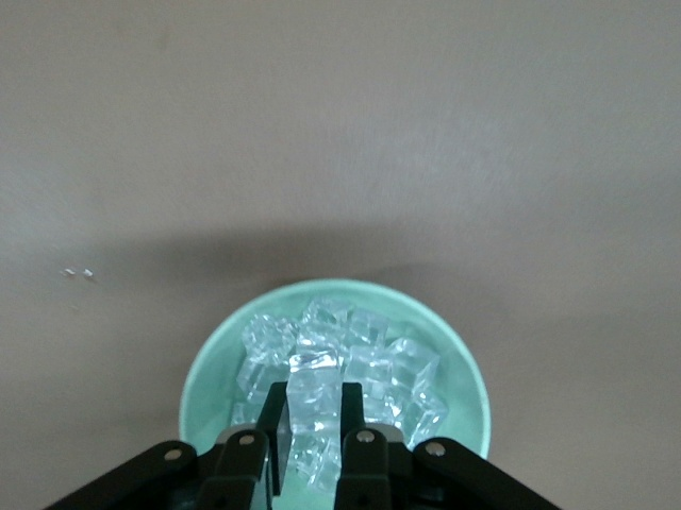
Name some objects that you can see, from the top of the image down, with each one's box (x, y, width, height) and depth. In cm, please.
- mint green bowl: [179, 279, 312, 231], 19.1 cm
- clear ice cube: [302, 296, 51, 30], 20.1 cm
- clear ice cube: [344, 308, 45, 39], 20.2 cm
- clear ice cube: [242, 314, 57, 50], 19.8 cm
- clear ice cube: [296, 323, 49, 30], 20.0 cm
- clear ice cube: [387, 338, 52, 56], 20.2 cm
- clear ice cube: [344, 345, 47, 53], 20.1 cm
- clear ice cube: [286, 351, 56, 83], 16.6 cm
- clear ice cube: [236, 356, 53, 48], 19.9 cm
- clear ice cube: [395, 392, 53, 57], 20.1 cm
- clear ice cube: [231, 402, 31, 23], 20.3 cm
- clear ice cube: [288, 434, 42, 48], 19.3 cm
- clear ice cube: [309, 440, 31, 54], 19.6 cm

